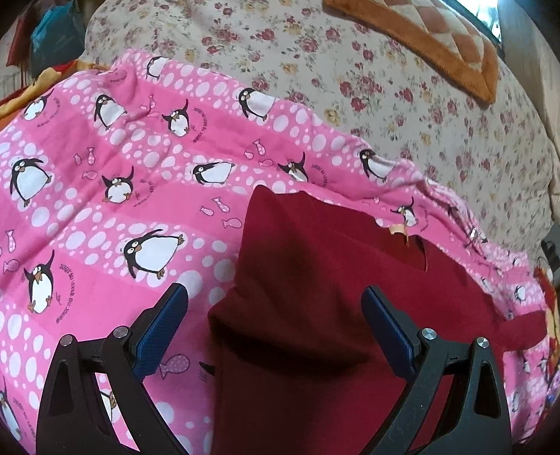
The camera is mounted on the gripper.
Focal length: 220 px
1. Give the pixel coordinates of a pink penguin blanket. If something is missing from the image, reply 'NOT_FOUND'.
98,217
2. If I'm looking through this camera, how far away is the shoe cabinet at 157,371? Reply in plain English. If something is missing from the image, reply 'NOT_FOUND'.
NOT_FOUND
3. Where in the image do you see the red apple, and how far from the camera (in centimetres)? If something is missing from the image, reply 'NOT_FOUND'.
NOT_FOUND
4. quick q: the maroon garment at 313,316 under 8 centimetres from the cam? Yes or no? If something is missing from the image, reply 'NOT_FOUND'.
no
